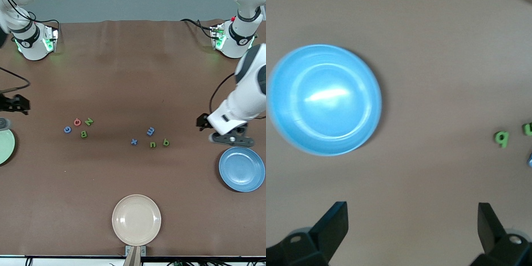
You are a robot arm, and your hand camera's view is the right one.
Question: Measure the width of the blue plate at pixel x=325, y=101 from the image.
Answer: roughly 8.0 in

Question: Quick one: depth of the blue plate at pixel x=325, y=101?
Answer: 16.4 in, roughly.

